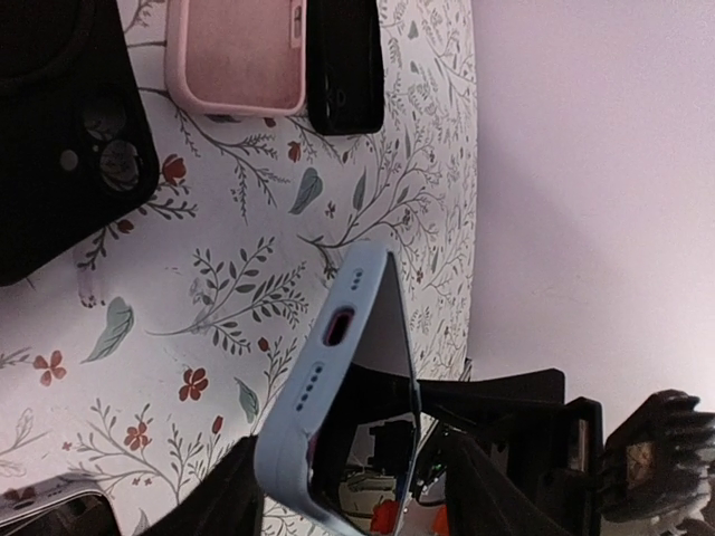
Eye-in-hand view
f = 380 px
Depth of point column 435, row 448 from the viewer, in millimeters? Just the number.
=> 525
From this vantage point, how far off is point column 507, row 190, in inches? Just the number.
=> 24.0
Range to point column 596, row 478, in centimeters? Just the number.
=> 12.6
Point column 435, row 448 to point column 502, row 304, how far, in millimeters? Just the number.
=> 289
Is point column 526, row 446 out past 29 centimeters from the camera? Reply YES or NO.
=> NO
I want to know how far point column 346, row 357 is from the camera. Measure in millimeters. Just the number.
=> 80
